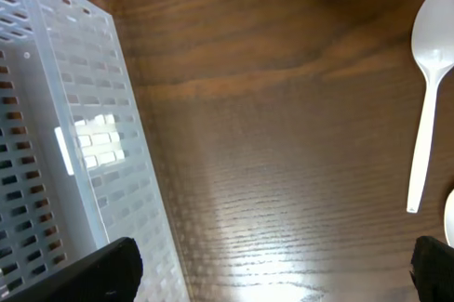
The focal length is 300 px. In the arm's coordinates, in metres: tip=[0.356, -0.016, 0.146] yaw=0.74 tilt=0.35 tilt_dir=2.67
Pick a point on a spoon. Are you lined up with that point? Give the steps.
Spoon: at (439, 22)
Spot straight below the gripper: (296, 173)
Offset right in the picture ≈ 0.103 m
Offset up in the picture ≈ 0.116 m
Picture right, in the arm's axes = (cos(yaw), sin(yaw)) = (cos(0.74), sin(0.74)) = (0.738, 0.674)
Picture up, in the arm's axes = (-sin(yaw), cos(yaw)) = (-0.674, 0.738)
Move = offset right × picture right + offset up × picture up = 0.103 × (0.738, 0.674) + 0.116 × (-0.674, 0.738) = (-0.002, 0.155) m
Goal = tip + move = (0.356, -0.016) + (-0.002, 0.155) = (0.354, 0.139) m
Length of the move = √((-0.002)² + 0.155²) = 0.155 m
Lined up (within 0.02 m)? 0.155 ≥ 0.02, so no
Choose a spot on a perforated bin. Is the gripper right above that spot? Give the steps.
Perforated bin: at (67, 193)
Spot straight below the gripper: (296, 173)
Offset right in the picture ≈ -0.213 m
Offset up in the picture ≈ -0.025 m
Picture right, in the arm's axes = (cos(yaw), sin(yaw)) = (cos(0.74), sin(0.74)) = (0.738, 0.674)
Picture up, in the arm's axes = (-sin(yaw), cos(yaw)) = (-0.674, 0.738)
Move = offset right × picture right + offset up × picture up = -0.213 × (0.738, 0.674) + (-0.025) × (-0.674, 0.738) = (-0.140, -0.162) m
Goal = tip + move = (0.356, -0.016) + (-0.140, -0.162) = (0.216, -0.178) m
Length of the move = √((-0.140)² + (-0.162)²) = 0.214 m
Lined up (within 0.02 m)? 0.214 ≥ 0.02, so no
